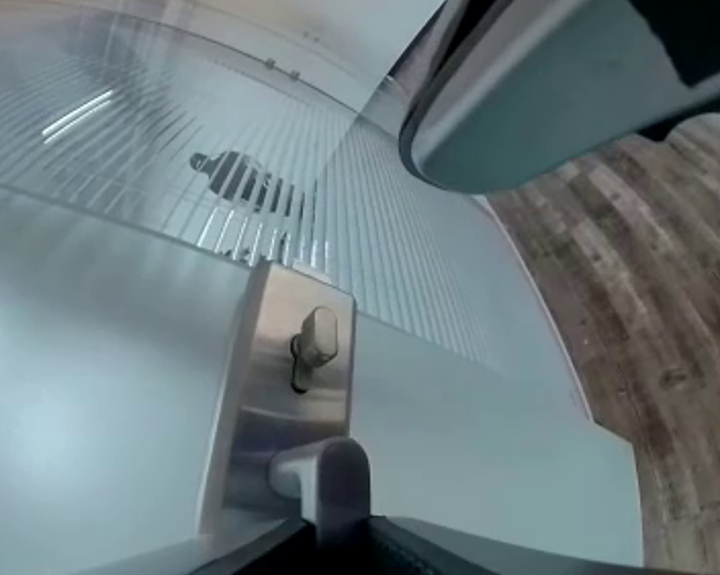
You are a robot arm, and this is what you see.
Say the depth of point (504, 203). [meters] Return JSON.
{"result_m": 1.53}

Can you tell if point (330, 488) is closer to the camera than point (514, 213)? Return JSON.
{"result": true}

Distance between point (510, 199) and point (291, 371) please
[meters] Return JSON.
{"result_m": 1.64}

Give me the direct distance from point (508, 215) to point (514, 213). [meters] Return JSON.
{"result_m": 0.03}

